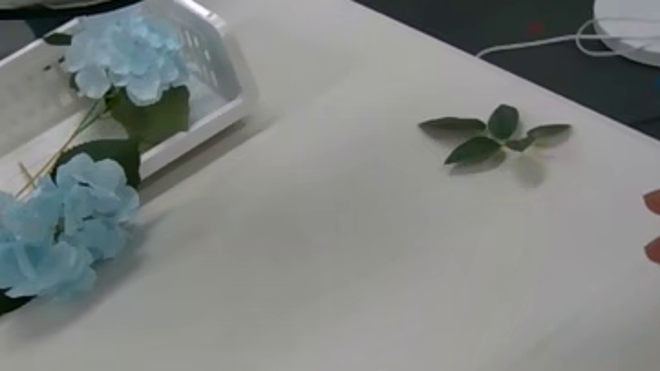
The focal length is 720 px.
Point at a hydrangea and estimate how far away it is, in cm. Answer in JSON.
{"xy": [145, 57], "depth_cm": 78.2}
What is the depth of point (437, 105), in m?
0.784
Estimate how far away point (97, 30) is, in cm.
77.9
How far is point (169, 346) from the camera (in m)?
0.657
